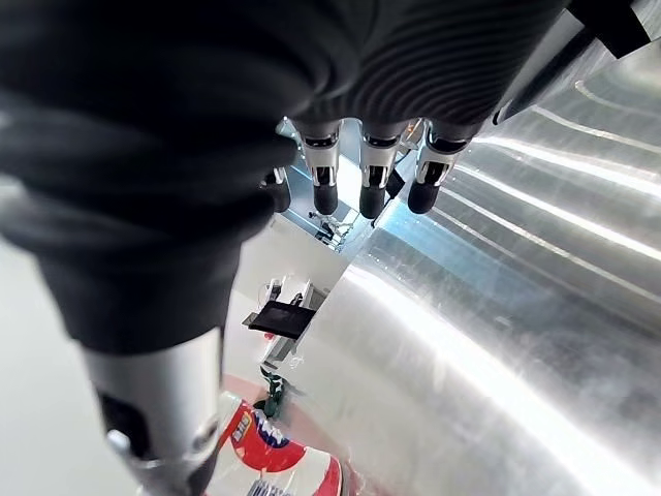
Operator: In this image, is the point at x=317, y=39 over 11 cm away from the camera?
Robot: No.
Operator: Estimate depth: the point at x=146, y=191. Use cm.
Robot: It's about 4.9 cm away.
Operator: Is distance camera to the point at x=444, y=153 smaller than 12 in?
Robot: Yes.
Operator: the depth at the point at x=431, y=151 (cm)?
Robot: Its depth is about 14.7 cm.
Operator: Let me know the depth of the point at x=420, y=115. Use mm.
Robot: The camera is 91 mm from the point at x=420, y=115.
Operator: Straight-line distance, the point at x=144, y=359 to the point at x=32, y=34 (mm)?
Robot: approx 53 mm
